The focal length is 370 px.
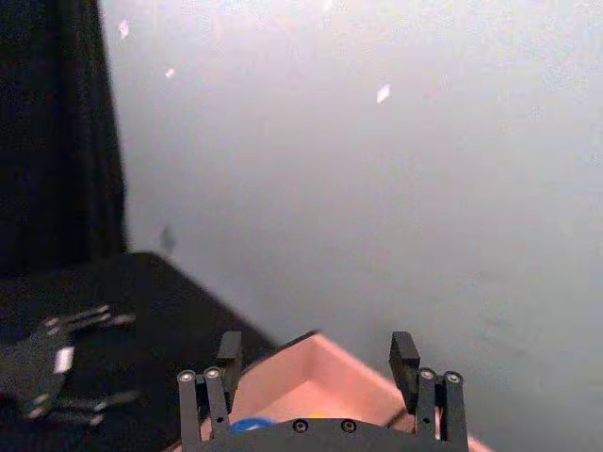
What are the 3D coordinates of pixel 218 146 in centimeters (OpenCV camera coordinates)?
(-12.6, -12.5, 58.0)

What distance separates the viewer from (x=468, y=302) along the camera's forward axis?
33.6cm

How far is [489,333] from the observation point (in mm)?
328

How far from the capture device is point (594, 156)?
0.251 m

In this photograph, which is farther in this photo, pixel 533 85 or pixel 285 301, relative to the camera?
pixel 285 301

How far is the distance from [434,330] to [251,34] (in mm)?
417

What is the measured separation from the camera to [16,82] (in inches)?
29.47

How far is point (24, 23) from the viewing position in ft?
2.390

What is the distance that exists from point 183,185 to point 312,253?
336 millimetres

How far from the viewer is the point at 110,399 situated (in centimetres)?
29.8

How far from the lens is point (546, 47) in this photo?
0.257 meters

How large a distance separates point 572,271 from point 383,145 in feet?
0.624

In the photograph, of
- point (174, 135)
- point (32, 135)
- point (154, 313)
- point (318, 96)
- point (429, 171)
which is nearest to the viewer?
point (429, 171)

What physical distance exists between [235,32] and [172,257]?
47.2cm

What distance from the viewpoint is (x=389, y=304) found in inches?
15.81

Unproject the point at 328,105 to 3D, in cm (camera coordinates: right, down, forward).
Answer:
(3.2, -13.3, 40.8)

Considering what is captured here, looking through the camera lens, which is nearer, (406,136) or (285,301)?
(406,136)

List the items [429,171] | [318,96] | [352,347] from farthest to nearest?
[352,347] → [318,96] → [429,171]

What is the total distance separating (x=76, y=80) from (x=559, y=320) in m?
0.951

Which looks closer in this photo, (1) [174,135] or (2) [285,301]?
(2) [285,301]

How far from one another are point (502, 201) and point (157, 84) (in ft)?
2.049

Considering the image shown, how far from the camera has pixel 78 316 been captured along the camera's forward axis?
343 millimetres

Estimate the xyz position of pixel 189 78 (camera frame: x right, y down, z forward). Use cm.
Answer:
(-17.7, -24.0, 60.0)
